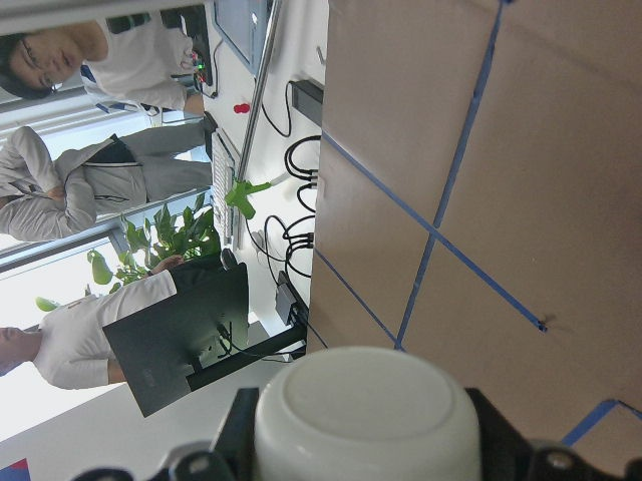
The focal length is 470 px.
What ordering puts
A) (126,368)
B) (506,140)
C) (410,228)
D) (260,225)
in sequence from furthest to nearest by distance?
(260,225), (126,368), (410,228), (506,140)

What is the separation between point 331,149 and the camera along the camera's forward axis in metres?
0.675

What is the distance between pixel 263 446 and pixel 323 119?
59.2 cm

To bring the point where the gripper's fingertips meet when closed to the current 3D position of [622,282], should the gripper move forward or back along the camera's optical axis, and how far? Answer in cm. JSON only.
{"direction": "forward", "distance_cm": 21.5}

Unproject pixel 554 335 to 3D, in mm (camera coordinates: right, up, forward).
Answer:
(225, -92, 455)

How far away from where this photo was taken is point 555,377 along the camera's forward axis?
18.66 inches

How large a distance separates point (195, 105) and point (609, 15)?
1.427 m

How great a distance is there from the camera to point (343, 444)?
0.108 meters

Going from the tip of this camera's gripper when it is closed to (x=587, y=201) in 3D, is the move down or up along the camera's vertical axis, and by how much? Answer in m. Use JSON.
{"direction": "up", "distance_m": 0.089}

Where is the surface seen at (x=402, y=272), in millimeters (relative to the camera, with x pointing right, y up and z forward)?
(109, -43, 637)

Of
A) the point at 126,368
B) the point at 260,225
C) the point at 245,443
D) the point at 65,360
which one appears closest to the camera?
the point at 245,443

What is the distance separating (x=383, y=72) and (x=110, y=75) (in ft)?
3.926

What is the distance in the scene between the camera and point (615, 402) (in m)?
0.423

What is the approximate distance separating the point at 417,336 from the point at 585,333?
0.267 metres

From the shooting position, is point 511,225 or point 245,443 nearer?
point 245,443

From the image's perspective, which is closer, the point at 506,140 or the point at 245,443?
the point at 245,443

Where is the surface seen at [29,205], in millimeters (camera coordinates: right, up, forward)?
(-1107, 131, 1755)

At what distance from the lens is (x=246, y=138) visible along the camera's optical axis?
0.922 metres

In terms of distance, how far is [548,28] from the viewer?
0.351 metres

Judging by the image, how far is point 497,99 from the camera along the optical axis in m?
0.412

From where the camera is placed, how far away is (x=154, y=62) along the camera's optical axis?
1.436 meters

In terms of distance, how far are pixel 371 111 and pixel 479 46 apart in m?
0.178

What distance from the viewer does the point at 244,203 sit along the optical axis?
1.089m

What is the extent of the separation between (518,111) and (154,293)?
1.544 m

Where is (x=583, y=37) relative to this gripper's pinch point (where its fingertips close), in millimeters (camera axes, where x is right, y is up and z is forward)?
(175, 203, 173)

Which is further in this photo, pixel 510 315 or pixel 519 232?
pixel 510 315

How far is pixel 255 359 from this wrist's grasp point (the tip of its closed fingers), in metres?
1.080
